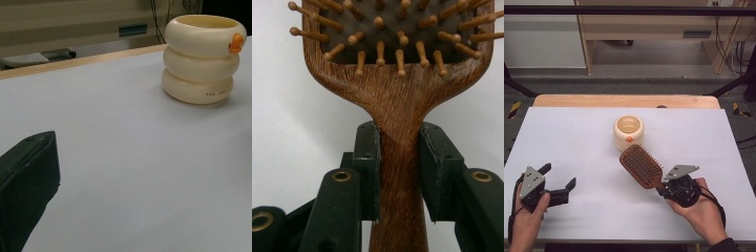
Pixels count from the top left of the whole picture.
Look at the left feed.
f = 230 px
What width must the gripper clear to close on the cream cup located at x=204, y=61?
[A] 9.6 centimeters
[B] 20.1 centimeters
A
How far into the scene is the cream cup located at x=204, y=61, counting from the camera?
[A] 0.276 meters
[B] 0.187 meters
A
